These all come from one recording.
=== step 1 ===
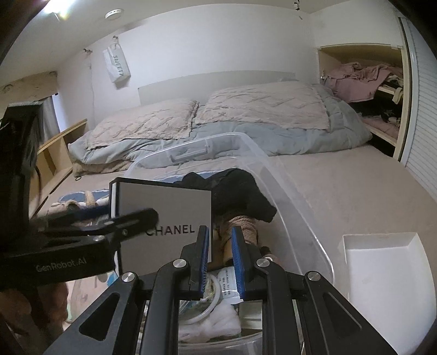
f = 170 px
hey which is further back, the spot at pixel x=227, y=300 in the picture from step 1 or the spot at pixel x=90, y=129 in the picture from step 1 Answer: spot at pixel x=90, y=129 in the picture from step 1
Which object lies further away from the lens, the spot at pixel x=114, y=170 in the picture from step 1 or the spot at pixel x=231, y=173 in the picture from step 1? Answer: spot at pixel x=114, y=170 in the picture from step 1
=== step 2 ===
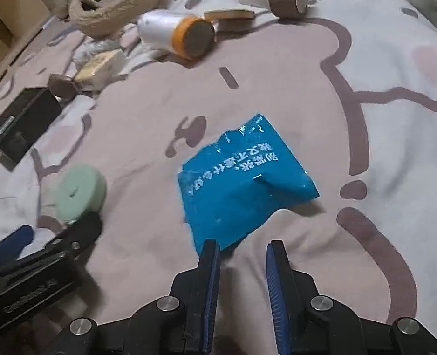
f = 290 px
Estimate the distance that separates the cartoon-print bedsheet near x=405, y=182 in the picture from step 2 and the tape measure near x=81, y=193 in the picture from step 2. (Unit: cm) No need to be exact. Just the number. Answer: 21
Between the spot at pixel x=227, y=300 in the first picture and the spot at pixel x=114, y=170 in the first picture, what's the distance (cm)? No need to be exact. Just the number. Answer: 91
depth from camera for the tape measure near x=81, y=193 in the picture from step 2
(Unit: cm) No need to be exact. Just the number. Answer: 20
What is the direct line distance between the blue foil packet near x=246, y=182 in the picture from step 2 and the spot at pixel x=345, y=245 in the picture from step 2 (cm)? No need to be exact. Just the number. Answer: 5
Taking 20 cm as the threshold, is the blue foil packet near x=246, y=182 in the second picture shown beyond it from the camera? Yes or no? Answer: no
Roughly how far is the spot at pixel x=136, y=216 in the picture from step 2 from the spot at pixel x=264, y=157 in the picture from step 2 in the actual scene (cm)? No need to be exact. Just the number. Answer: 9
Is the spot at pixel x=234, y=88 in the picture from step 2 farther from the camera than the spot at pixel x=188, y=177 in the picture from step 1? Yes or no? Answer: no
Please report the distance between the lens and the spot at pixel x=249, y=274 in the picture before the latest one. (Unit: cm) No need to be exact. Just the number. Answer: 7
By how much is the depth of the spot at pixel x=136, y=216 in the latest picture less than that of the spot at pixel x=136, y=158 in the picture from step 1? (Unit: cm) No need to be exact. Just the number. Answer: 59
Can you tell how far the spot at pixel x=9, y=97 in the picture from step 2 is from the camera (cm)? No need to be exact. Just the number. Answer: 47
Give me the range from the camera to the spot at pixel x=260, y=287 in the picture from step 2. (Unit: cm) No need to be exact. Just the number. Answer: 12
